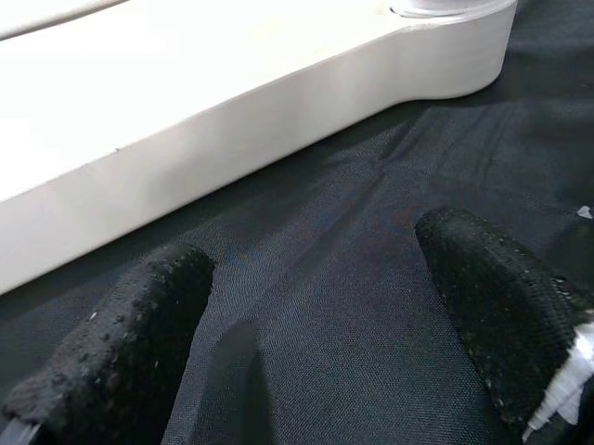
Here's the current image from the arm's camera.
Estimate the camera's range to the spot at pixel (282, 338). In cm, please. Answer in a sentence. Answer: The range from the camera to the spot at pixel (282, 338) is 11.1 centimeters.
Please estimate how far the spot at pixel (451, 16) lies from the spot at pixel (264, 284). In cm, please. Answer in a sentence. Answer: From the spot at pixel (451, 16) to the spot at pixel (264, 284) it is 13.2 centimeters.
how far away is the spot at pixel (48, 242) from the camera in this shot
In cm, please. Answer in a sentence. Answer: From the viewpoint of this photo, the spot at pixel (48, 242) is 13.9 centimeters away.
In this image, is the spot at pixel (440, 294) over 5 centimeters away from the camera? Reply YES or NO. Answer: YES
